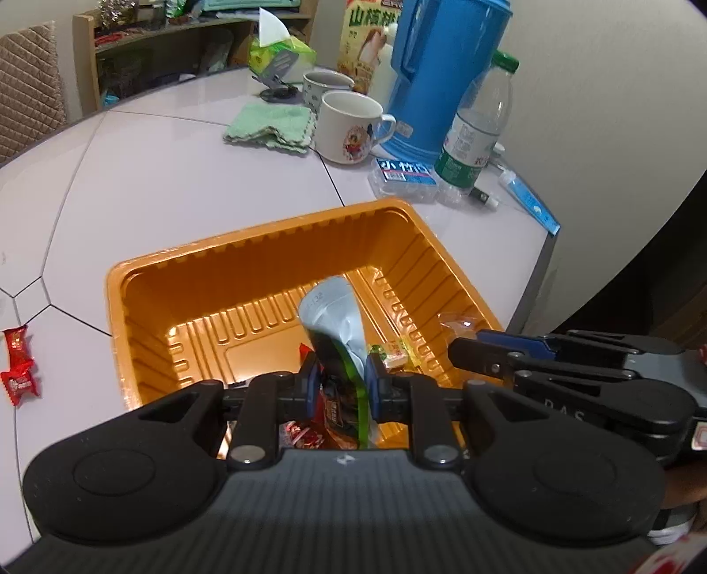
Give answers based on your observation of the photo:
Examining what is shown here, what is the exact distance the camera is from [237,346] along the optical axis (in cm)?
25.8

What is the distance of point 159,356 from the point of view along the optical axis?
0.701 ft

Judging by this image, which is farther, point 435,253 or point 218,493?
point 435,253

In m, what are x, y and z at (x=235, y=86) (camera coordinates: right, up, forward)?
(-0.219, 0.387, 0.552)

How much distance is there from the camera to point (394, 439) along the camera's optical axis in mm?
238

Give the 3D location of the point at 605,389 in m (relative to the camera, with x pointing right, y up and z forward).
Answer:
(0.106, -0.045, 0.098)

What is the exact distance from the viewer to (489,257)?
40.5 cm

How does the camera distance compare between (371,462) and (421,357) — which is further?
(421,357)

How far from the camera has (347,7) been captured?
18.28 inches

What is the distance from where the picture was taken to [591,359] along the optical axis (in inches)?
5.90

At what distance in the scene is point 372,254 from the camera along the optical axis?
0.330m

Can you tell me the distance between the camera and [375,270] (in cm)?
33.7

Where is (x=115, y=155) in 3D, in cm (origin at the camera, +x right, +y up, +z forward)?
(-33.0, 17.8, 36.6)

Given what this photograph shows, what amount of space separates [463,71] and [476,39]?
0.176ft

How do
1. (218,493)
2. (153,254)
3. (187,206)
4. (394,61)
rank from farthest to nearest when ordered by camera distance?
(394,61), (187,206), (153,254), (218,493)

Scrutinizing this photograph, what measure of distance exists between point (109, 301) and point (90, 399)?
9.5 centimetres

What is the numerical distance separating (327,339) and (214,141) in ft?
1.348

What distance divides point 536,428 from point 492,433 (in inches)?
0.43

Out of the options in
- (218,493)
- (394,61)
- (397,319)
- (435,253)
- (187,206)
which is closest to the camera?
(218,493)

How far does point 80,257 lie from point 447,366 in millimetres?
387

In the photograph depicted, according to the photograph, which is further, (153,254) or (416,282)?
(416,282)

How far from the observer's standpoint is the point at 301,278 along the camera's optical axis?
0.301m

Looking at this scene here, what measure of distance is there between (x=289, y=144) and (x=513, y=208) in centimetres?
37.4
